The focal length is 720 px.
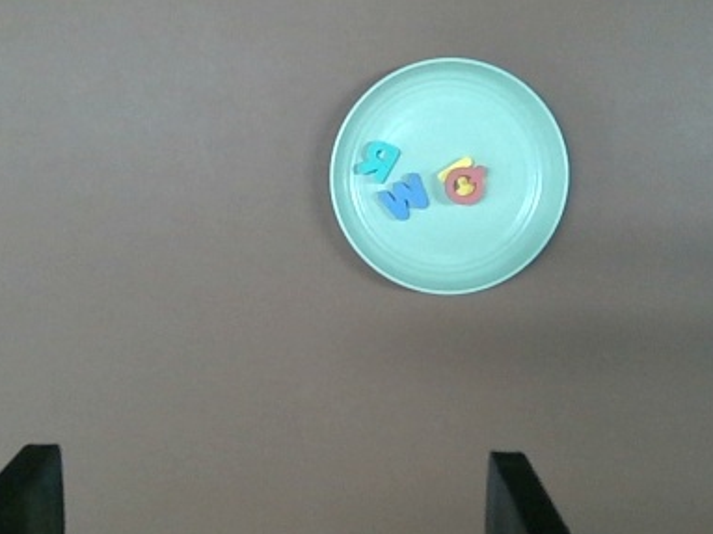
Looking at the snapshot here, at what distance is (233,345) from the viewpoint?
2.165 feet

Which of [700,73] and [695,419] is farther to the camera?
[695,419]

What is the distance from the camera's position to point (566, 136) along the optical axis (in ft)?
2.068

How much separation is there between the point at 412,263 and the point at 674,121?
0.846ft

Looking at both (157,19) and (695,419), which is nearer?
(157,19)

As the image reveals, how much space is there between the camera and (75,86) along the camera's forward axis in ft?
2.054

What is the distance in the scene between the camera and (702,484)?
26.56 inches

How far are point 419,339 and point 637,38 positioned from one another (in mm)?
323

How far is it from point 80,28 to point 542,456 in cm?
56.6

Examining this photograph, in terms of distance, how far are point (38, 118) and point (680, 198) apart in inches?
22.62

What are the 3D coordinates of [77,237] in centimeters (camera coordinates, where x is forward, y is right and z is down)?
(64.6, -25.5, -2.8)

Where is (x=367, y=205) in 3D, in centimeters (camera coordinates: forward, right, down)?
(63.3, 0.9, -5.5)

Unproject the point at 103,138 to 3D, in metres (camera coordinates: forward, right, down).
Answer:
(0.633, -0.228, -0.116)

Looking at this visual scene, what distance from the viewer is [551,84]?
0.624m

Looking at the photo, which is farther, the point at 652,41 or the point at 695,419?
the point at 695,419

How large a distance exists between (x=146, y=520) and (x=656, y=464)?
0.470m

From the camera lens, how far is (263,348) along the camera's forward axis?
660 mm

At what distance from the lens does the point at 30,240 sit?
0.647m

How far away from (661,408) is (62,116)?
0.598 meters

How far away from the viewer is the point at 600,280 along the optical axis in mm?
649

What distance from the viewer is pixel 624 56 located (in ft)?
2.034
